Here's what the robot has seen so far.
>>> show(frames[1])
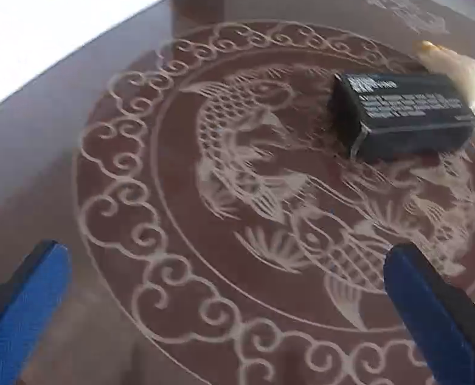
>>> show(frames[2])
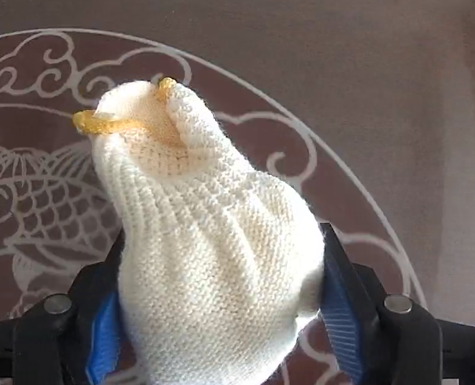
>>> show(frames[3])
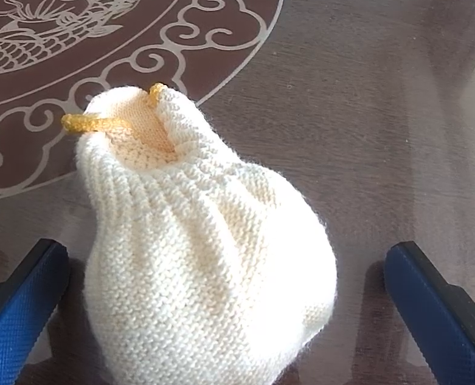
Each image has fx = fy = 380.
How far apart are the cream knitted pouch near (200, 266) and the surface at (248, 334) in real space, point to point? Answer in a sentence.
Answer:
The surface at (248, 334) lies at a distance from the cream knitted pouch near (200, 266) of about 1.8 cm.
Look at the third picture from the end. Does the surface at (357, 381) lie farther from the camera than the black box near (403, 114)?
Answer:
nope
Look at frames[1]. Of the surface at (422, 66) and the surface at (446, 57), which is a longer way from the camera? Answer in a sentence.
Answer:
Comparing the surface at (422, 66) with the surface at (446, 57), the object at greater depth is the surface at (422, 66).
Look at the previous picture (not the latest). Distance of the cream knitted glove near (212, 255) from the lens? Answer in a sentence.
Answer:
Measured from the camera, the cream knitted glove near (212, 255) is 8.8 cm away.
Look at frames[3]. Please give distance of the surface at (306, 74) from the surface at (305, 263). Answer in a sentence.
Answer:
The surface at (306, 74) and the surface at (305, 263) sit about 10.0 cm from each other.
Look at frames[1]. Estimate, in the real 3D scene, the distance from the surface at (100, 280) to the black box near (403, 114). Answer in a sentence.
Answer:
The Euclidean distance from the surface at (100, 280) to the black box near (403, 114) measures 19.2 cm.
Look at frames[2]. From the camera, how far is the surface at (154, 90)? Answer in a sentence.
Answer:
Relative to the camera, the surface at (154, 90) sits at a depth of 11.8 cm.
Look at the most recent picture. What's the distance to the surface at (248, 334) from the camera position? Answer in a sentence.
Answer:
Seen from the camera, the surface at (248, 334) lies at a depth of 7.3 cm.
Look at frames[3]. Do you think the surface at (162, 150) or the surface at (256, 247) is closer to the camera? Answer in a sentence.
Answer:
Of the surface at (162, 150) and the surface at (256, 247), nearest the camera position is the surface at (256, 247).
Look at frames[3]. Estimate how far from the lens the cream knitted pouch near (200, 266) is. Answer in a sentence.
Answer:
From where the picture was taken, the cream knitted pouch near (200, 266) is about 7.9 cm away.
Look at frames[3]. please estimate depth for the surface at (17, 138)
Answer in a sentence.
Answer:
The camera depth at the surface at (17, 138) is 13.7 cm.
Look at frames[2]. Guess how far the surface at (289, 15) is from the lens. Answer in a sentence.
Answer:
The estimated depth of the surface at (289, 15) from the camera is 16.8 cm.
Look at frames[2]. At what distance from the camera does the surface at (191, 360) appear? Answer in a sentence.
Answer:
The range from the camera to the surface at (191, 360) is 8.4 cm.
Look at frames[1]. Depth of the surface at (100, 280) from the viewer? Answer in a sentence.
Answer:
The camera sees the surface at (100, 280) at a depth of 17.2 cm.
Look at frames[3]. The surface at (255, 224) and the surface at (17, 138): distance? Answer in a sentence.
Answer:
The distance separating the surface at (255, 224) and the surface at (17, 138) is roughly 11.4 cm.
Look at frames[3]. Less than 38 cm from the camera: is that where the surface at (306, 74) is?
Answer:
yep
